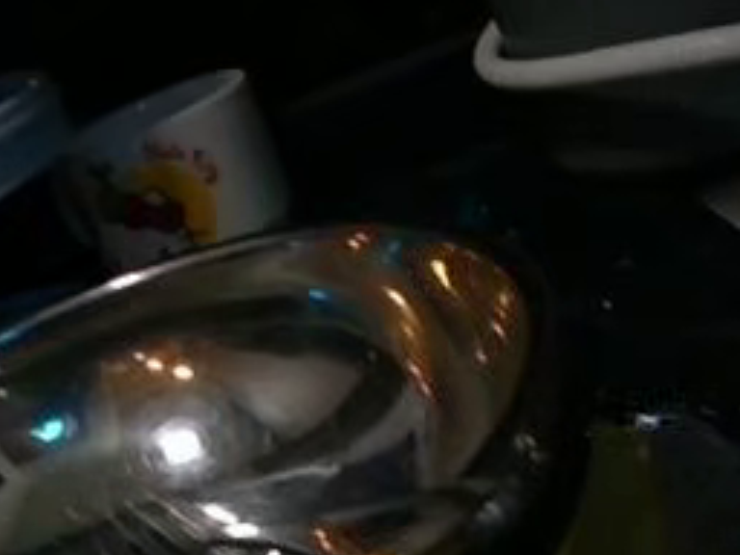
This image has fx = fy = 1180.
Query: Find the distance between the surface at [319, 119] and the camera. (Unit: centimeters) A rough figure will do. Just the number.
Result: 54
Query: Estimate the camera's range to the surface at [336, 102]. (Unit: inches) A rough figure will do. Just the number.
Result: 21
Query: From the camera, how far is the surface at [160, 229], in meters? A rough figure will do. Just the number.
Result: 0.47
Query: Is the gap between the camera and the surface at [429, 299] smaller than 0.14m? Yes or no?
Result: no
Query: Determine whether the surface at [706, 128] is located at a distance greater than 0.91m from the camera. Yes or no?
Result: no
